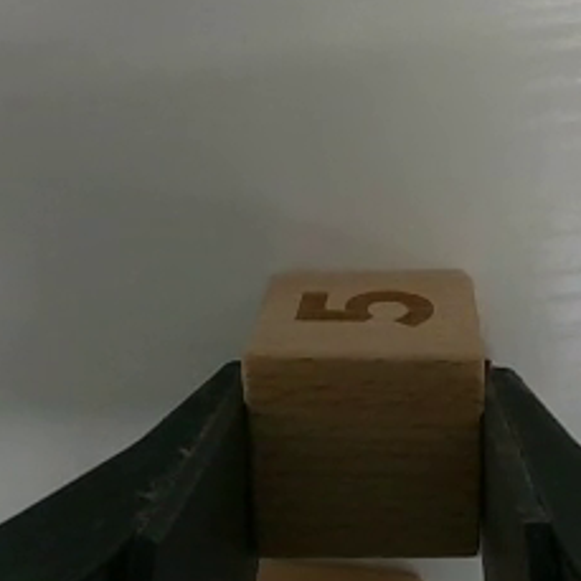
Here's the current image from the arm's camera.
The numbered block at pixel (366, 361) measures 2.8 centimetres across.
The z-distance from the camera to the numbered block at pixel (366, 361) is 12.0 centimetres.
